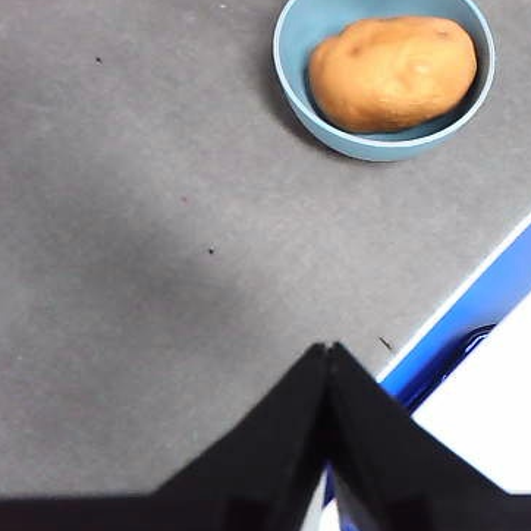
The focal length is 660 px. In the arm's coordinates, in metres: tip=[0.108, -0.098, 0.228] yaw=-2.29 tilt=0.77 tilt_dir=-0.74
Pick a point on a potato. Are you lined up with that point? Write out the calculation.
Potato: at (392, 72)
Spot straight below the gripper: (319, 472)
Gap right in the image ≈ 0.038 m
Gap up in the image ≈ 0.194 m
Image right, in the arm's axes = (cos(yaw), sin(yaw)) = (cos(-2.29), sin(-2.29)) = (-0.659, -0.752)
Image up, in the arm's axes = (-sin(yaw), cos(yaw)) = (0.752, -0.659)
Move = gap right × image right + gap up × image up = 0.038 × (-0.659, -0.752) + 0.194 × (0.752, -0.659) = (0.121, -0.156) m
Goal = tip + move = (0.108, -0.098) + (0.121, -0.156) = (0.229, -0.254) m
Distance to move = √(0.121² + (-0.156)²) = 0.197 m
Lined up (within 0.02 m)? 0.197 ≥ 0.02, so no
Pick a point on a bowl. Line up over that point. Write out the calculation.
Bowl: at (299, 99)
Spot straight below the gripper: (319, 472)
Gap right in the image ≈ -0.012 m
Gap up in the image ≈ 0.200 m
Image right, in the arm's axes = (cos(yaw), sin(yaw)) = (cos(-2.29), sin(-2.29)) = (-0.659, -0.752)
Image up, in the arm's axes = (-sin(yaw), cos(yaw)) = (0.752, -0.659)
Move = gap right × image right + gap up × image up = -0.012 × (-0.659, -0.752) + 0.200 × (0.752, -0.659) = (0.158, -0.123) m
Goal = tip + move = (0.108, -0.098) + (0.158, -0.123) = (0.266, -0.221) m
Distance to move = √(0.158² + (-0.123)²) = 0.200 m
Lined up before the move (within 0.02 m)? 0.200 ≥ 0.02, so no
